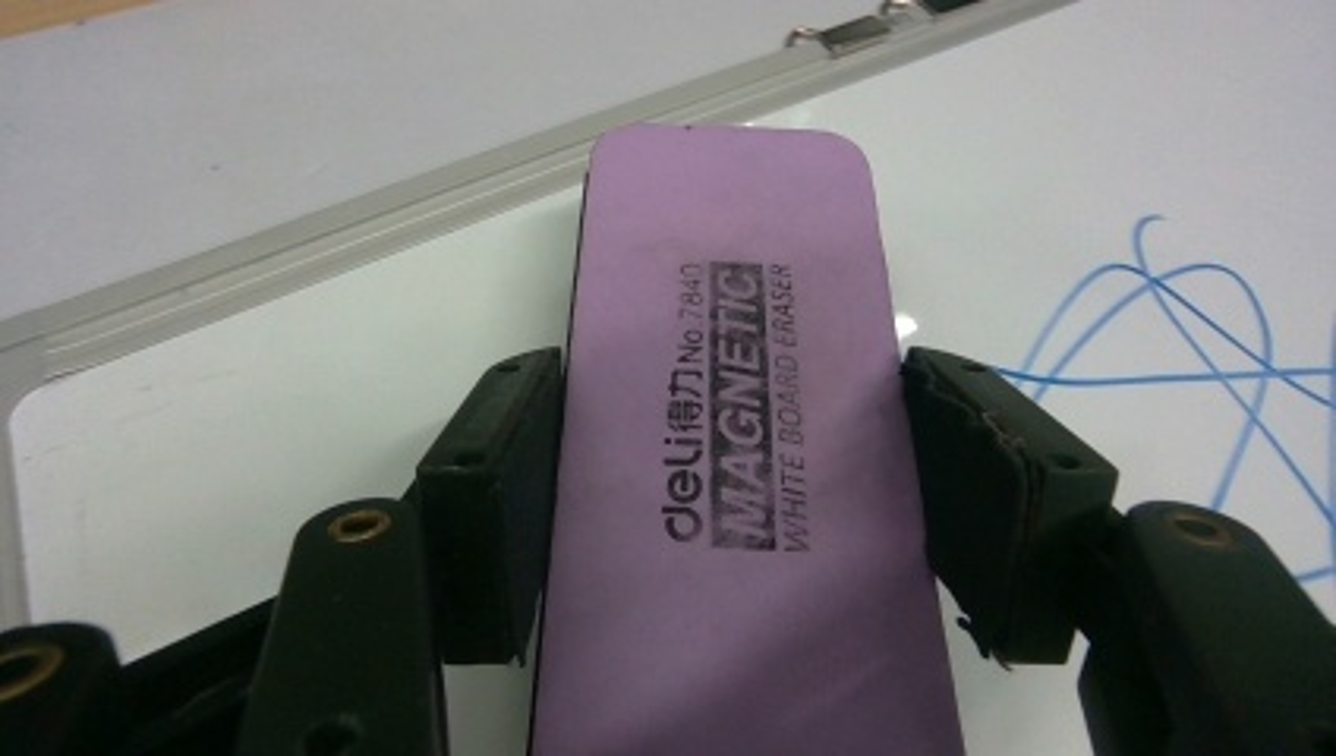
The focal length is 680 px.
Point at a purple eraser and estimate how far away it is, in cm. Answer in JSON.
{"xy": [745, 637], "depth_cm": 7.6}
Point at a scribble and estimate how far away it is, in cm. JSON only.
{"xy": [1157, 288], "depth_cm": 14.5}
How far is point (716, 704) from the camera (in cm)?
7.3
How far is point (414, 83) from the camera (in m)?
0.18
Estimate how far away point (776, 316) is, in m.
0.09
